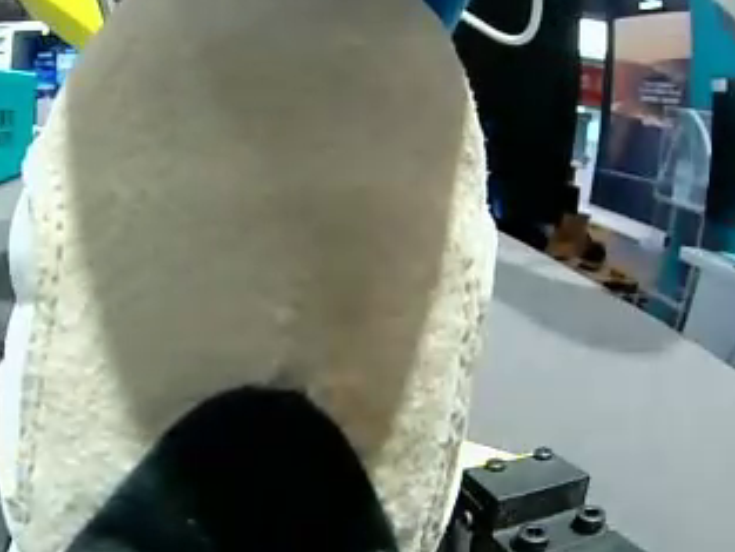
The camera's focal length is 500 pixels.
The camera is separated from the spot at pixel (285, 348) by six centimetres.
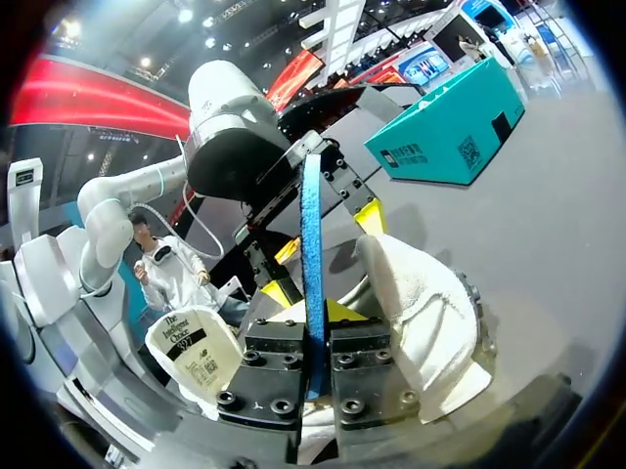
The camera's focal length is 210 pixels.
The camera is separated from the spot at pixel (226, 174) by fifteen centimetres.
